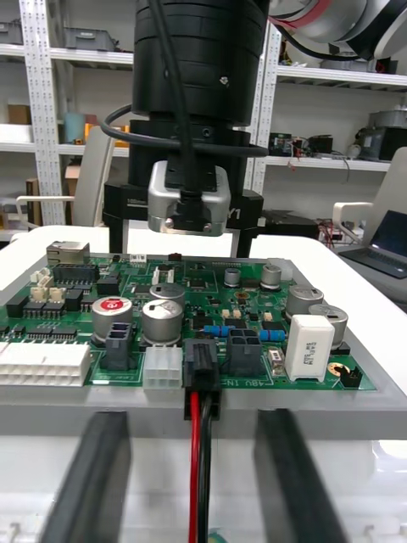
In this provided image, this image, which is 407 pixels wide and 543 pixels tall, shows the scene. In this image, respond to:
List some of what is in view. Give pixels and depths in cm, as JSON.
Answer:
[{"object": "white connector", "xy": [161, 371], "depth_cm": 12.0}]

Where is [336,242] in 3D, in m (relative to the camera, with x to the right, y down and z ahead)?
(1.051, -0.218, 2.575)

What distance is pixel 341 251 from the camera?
153.4cm

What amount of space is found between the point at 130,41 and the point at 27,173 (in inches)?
50.93

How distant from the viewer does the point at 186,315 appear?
0.179m

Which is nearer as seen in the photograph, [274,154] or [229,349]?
[229,349]

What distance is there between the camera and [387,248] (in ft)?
5.083

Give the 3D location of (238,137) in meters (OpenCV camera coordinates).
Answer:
(0.025, -0.086, 0.215)

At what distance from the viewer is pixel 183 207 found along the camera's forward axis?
0.461 ft

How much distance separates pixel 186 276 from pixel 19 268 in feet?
1.550

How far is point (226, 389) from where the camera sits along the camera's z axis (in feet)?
0.410

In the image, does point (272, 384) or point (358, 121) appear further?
point (358, 121)

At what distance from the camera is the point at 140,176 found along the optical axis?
8.57 inches

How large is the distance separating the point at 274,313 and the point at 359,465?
79 mm

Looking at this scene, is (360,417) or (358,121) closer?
(360,417)

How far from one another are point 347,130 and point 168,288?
3.134 meters

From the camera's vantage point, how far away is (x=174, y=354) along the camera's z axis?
12.9cm

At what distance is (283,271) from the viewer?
0.224 metres
